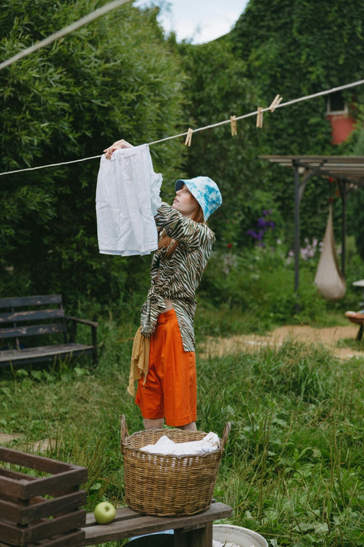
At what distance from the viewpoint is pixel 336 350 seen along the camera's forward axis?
695 centimetres

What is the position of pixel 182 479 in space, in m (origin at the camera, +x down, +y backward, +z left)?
(0.81, -2.39, 0.00)

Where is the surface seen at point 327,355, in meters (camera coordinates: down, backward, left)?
(0.76, -5.66, -1.36)

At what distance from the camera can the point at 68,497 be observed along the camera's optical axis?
206 centimetres

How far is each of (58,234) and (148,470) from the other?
4898mm

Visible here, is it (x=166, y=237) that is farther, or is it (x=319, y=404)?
(x=319, y=404)

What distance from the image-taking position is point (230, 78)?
11.0 meters

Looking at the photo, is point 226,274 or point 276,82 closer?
point 226,274

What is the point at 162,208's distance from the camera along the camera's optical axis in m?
2.98

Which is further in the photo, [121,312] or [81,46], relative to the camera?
[121,312]

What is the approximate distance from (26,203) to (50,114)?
0.90 m

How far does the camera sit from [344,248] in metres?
11.7

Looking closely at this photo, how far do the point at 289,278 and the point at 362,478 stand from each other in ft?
24.6

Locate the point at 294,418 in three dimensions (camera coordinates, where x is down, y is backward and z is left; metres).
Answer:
(1.07, -4.48, -0.83)

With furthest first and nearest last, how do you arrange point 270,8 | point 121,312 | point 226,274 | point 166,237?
point 270,8, point 226,274, point 121,312, point 166,237

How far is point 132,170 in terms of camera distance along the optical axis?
293 centimetres

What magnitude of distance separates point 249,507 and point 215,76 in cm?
897

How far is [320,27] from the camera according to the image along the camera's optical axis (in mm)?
15438

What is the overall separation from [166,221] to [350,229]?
41.9ft

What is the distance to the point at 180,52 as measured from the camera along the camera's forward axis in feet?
37.0

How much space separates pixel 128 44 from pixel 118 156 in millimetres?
4205

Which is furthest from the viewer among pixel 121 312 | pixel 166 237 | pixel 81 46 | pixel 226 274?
pixel 226 274

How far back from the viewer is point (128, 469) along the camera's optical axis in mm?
2521
